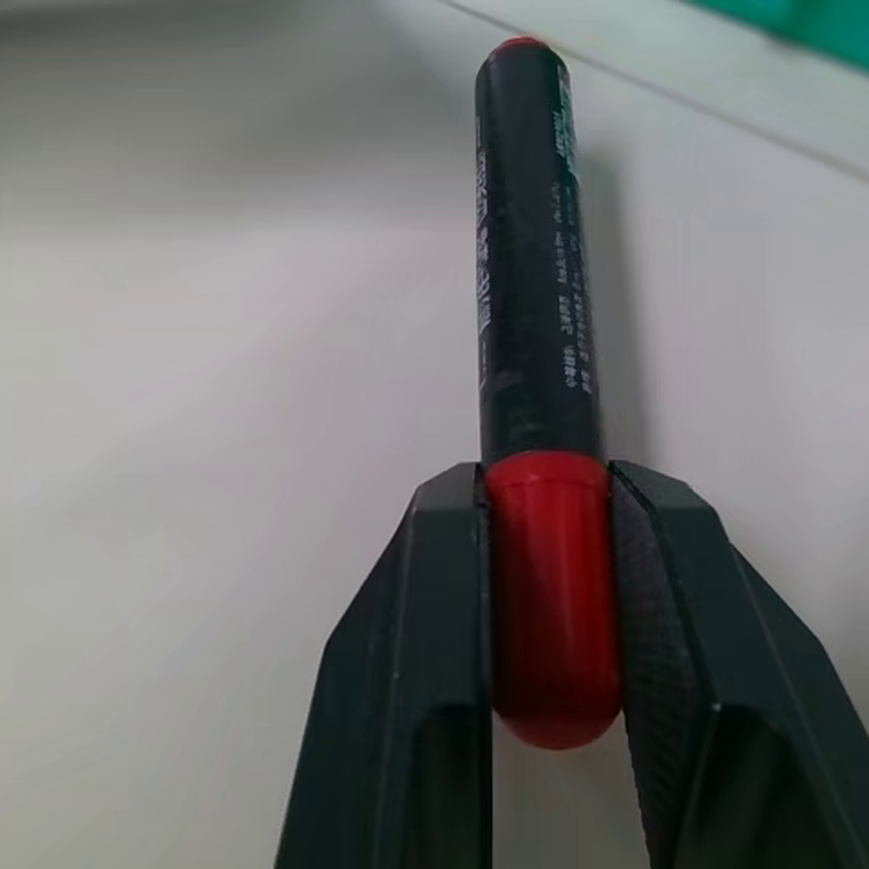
Operator: How wide is the red marker, so I know how far to open the claw?
Robot: 0.6 in
Operator: At what distance from the camera does the red marker appear?
Robot: 3.1 in
